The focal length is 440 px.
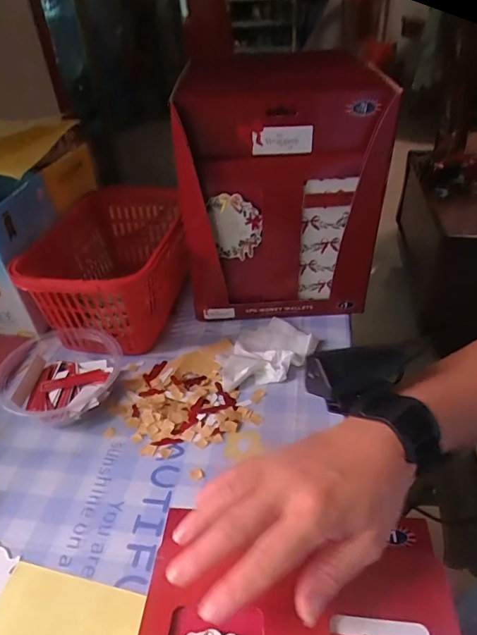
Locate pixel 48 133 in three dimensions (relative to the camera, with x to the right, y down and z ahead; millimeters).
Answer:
(-232, -224, 537)

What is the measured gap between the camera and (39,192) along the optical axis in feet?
1.63

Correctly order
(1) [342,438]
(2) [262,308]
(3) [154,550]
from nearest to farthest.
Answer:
1. (1) [342,438]
2. (3) [154,550]
3. (2) [262,308]

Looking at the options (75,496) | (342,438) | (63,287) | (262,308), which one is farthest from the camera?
(262,308)

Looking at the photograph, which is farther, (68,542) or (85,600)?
(68,542)

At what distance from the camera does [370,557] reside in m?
0.25

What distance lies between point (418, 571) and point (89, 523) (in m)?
0.24

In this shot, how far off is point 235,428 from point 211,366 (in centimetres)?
8.5

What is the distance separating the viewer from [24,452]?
39.4 cm

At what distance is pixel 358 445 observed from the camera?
27.2 centimetres

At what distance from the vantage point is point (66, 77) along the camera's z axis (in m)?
1.49

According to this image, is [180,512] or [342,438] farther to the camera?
[180,512]

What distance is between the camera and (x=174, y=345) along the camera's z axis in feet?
1.65

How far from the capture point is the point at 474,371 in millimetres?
325

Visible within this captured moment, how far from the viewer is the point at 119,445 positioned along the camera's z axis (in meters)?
0.40

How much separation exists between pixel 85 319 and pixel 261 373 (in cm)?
19.0

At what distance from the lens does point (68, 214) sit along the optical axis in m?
0.55

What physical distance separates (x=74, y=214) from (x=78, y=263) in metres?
0.06

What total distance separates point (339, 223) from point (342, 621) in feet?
1.11

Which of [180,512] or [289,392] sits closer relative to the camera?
[180,512]

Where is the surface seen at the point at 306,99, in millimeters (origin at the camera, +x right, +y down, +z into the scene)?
(64, -204, 414)

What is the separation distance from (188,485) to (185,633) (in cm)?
11.0

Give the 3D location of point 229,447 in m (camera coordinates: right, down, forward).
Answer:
(-0.008, 0.114, 0.383)
